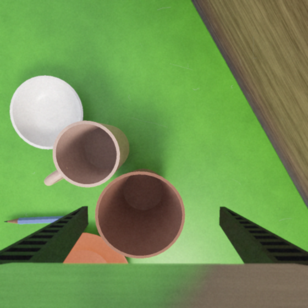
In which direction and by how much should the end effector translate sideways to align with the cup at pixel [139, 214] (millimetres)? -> Left 20 millimetres
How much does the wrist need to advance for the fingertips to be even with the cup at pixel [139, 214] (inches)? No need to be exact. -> Roughly 6 inches
